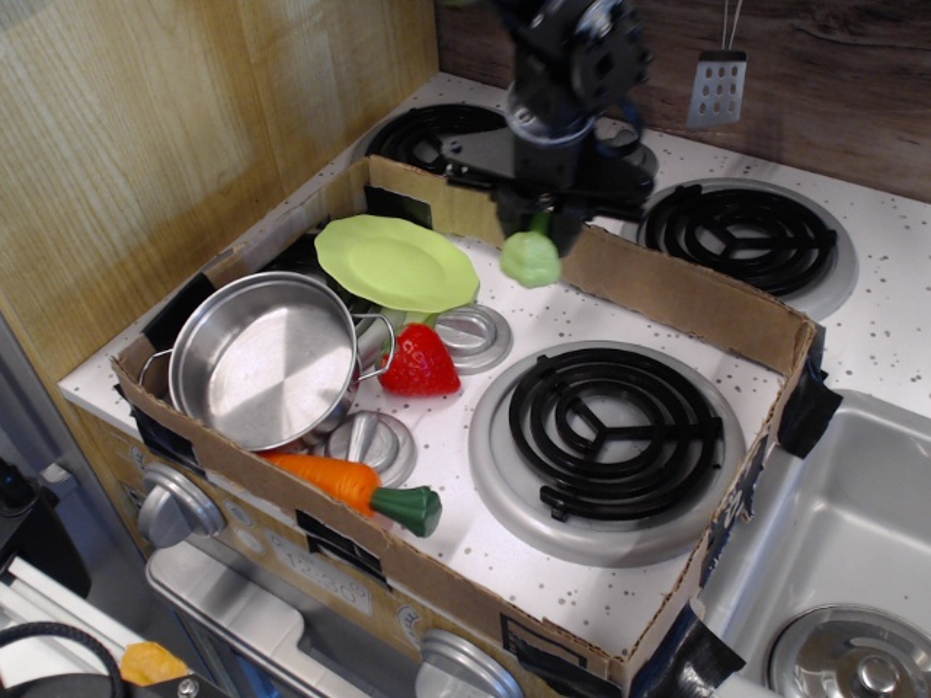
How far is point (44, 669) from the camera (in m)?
0.261
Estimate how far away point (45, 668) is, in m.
0.261
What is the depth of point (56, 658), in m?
0.263
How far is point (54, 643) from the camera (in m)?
0.266
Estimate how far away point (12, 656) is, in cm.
26.5
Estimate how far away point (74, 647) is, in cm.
26.5
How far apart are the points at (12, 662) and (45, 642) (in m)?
0.010
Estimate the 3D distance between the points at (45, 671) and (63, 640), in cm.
1.0
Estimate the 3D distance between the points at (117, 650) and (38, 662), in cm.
2.3
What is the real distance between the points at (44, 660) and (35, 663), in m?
0.003
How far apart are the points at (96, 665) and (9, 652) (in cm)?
2.9
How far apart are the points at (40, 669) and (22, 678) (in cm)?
0.5
